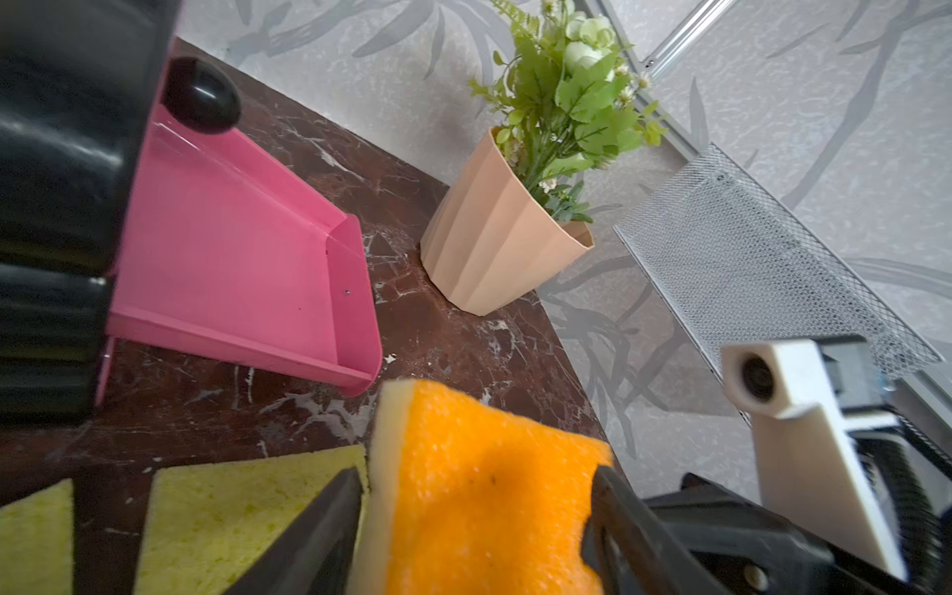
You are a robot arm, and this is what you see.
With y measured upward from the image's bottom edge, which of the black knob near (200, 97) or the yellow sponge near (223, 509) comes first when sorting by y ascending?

The yellow sponge.

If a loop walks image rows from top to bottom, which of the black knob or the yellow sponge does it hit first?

The black knob.

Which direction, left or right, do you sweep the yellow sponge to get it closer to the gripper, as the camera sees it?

Right.

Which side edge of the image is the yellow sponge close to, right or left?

Left.

